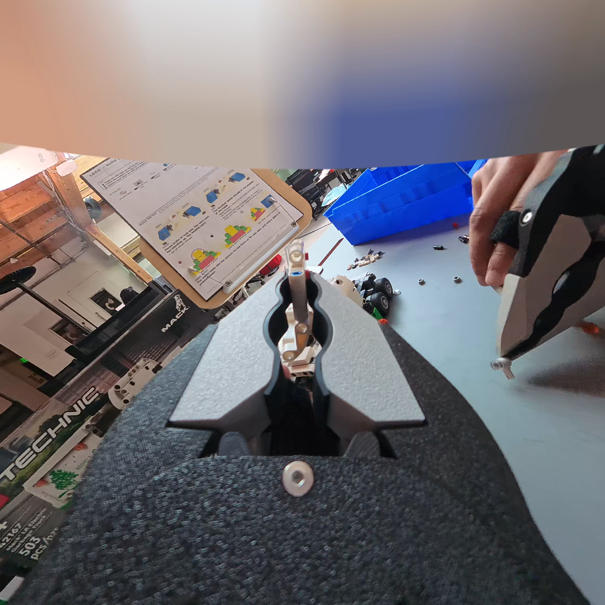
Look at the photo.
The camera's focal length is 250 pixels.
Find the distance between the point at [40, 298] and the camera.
approximately 261.5cm
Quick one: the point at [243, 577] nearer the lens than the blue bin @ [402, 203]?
yes
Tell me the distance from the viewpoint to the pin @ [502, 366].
approximately 18.5cm
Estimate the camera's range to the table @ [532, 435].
approximately 16.1cm
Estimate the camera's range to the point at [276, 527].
approximately 4.4cm
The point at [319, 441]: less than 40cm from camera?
yes
